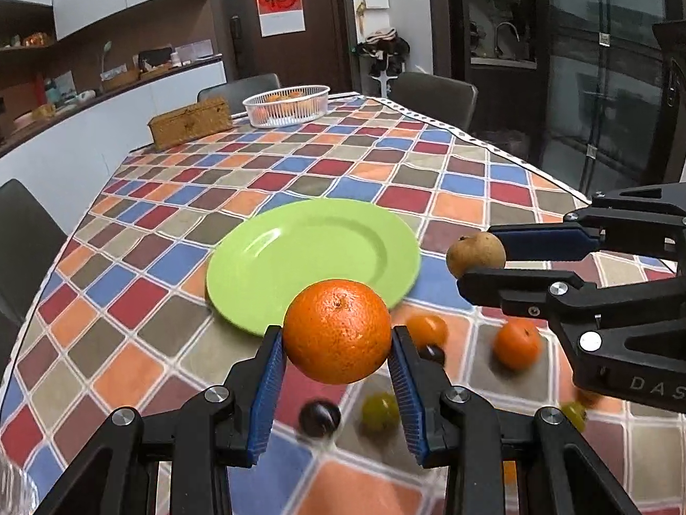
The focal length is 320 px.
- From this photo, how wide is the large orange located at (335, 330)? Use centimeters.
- 3.8 centimeters.
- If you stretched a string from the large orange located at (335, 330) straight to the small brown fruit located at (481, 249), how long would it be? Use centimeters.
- 7.6 centimeters.
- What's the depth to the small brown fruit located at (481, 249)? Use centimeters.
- 13.4 centimeters.
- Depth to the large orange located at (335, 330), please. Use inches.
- 4.1 inches.
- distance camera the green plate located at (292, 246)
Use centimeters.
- 36.3 centimeters.
